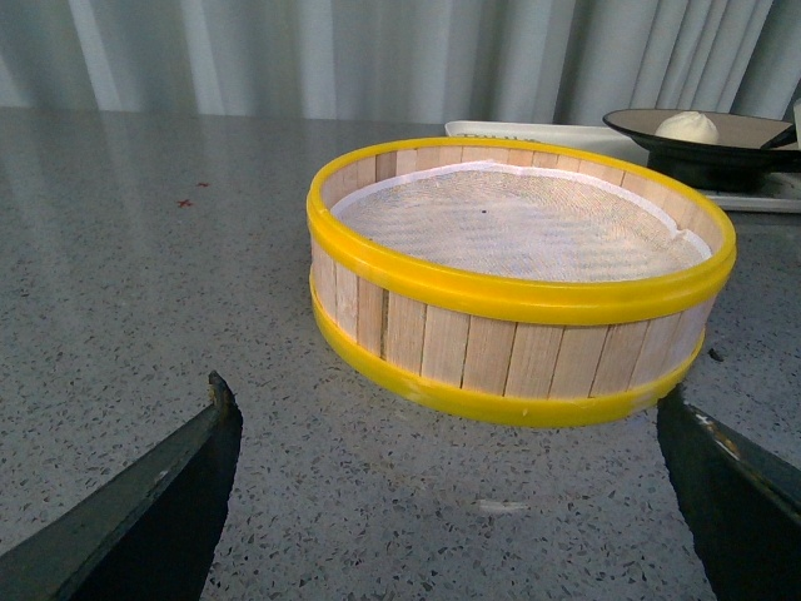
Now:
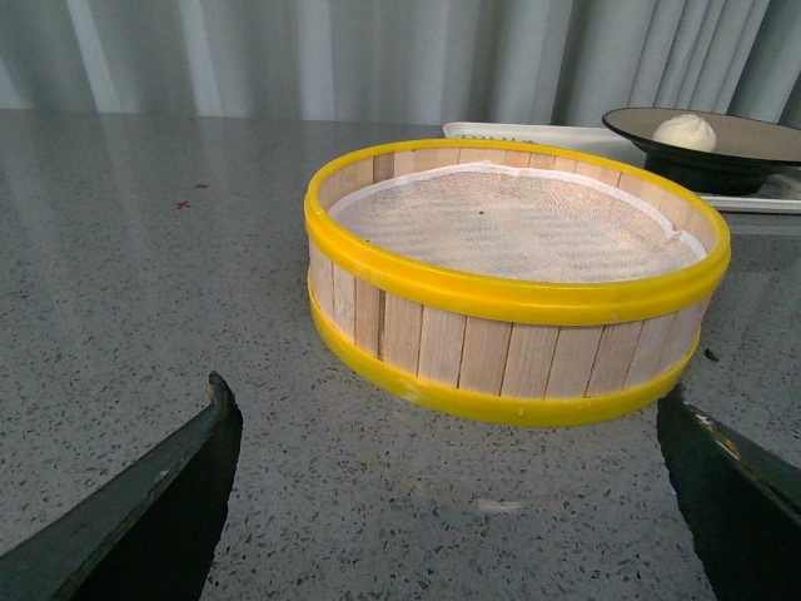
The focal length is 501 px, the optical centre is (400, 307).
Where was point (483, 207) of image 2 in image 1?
[486, 206]
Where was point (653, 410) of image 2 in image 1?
[655, 410]
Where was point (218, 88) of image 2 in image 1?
[219, 86]
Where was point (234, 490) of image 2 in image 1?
[235, 490]
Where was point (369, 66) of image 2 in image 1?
[371, 65]
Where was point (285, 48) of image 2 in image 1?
[287, 46]
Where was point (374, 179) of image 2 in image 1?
[377, 178]
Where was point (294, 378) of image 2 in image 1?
[296, 378]
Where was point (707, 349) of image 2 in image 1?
[712, 350]
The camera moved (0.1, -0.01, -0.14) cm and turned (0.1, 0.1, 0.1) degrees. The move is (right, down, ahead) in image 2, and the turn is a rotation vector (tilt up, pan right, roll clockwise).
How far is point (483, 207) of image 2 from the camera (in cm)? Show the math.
In image 1: (486, 206)
Lens distortion: small
Without the rotation = (486, 206) rotated by (-0.1, -0.1, -0.1) degrees = (485, 207)
Parallax in x = 485 - 483 = 2 px, too small to triangulate
Depth: about 34.9 cm
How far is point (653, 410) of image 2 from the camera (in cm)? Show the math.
In image 1: (655, 410)
Lens distortion: small
Without the rotation = (655, 410) rotated by (-0.1, -0.1, -0.1) degrees = (654, 410)
Parallax in x = 654 - 653 = 1 px, too small to triangulate
Depth: about 22.3 cm
